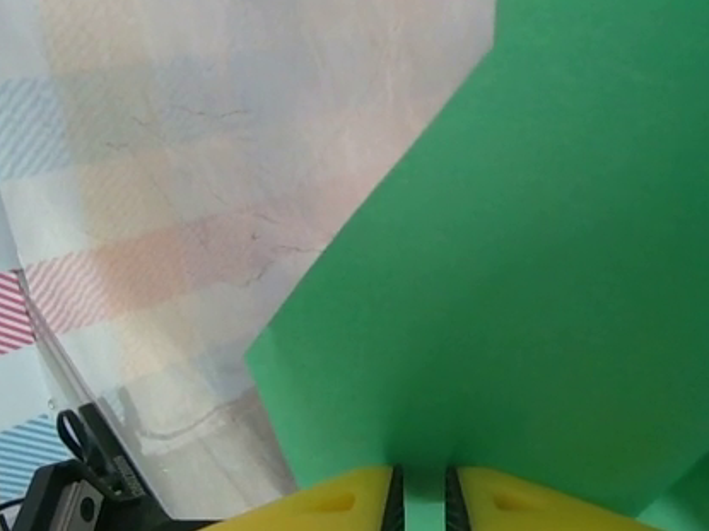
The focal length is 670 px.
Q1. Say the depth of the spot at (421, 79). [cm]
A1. Estimated at 10.5 centimetres.

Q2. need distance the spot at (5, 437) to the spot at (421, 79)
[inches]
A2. About 29.3 inches.

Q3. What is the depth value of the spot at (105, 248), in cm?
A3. 32.3 centimetres from the camera.

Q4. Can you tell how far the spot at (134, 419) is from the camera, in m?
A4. Close to 0.395 metres.

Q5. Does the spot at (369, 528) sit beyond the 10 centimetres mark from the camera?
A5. No.

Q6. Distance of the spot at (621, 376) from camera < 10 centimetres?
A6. Yes.

